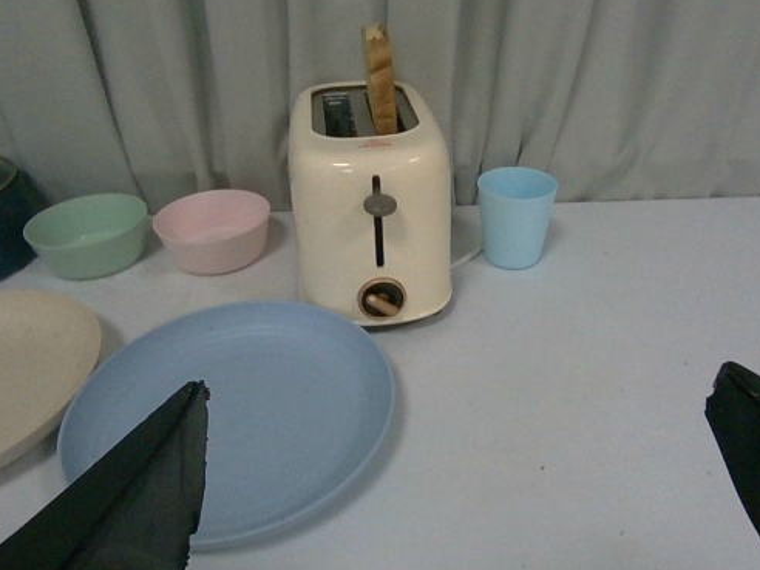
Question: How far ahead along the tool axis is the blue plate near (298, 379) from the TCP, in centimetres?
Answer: 28.7 cm

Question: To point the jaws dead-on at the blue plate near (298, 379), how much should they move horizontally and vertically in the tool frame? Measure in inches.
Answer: 3.0 in to the left, 10.2 in down

